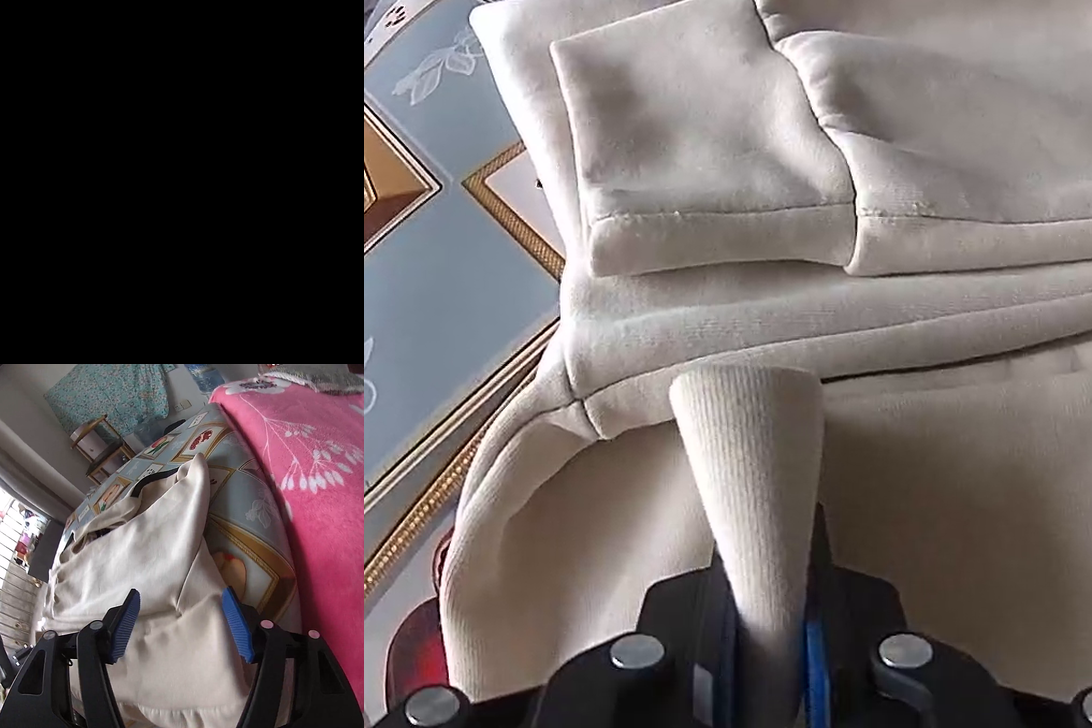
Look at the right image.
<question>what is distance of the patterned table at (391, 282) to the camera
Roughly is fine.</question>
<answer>19 cm</answer>
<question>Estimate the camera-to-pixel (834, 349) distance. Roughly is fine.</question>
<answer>14 cm</answer>
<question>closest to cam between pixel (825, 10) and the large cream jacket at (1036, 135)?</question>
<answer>The large cream jacket at (1036, 135)</answer>
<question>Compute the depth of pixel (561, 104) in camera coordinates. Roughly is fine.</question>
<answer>19 cm</answer>
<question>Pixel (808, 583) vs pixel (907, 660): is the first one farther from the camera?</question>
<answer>Yes</answer>
